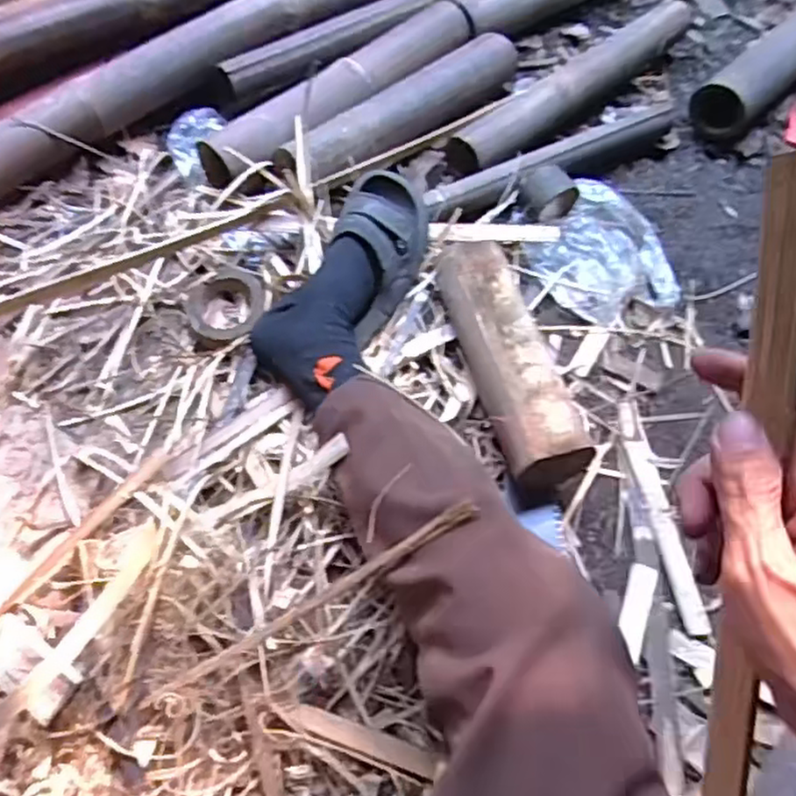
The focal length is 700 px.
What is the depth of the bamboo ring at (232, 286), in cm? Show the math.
Edge pixels: (184, 306), (264, 306)
Real span ≈ 9.0 cm
Span in pixels = 264 − 184 = 80 px
Distance = focal length × real span ÷ span in pixels = 700 × 9.0 ÷ 80 = 78.8 cm
